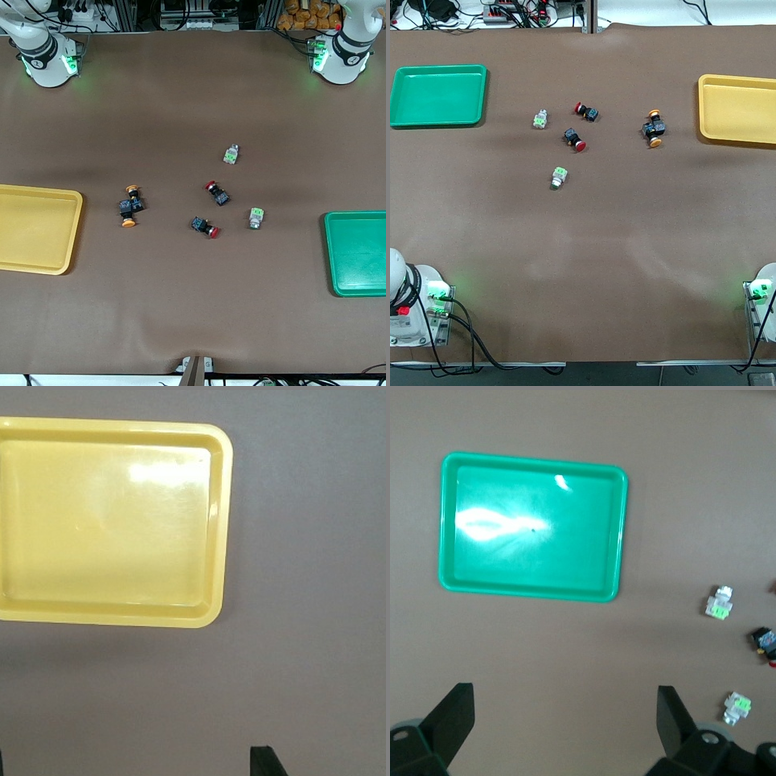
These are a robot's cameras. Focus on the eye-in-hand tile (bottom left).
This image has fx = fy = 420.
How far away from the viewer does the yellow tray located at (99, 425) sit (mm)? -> 524 millimetres
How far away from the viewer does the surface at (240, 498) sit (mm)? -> 576 millimetres
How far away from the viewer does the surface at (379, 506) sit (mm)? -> 590 millimetres
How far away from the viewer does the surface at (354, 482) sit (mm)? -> 583 millimetres
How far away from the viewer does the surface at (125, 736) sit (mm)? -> 624 millimetres
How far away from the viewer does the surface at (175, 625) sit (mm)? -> 574 millimetres
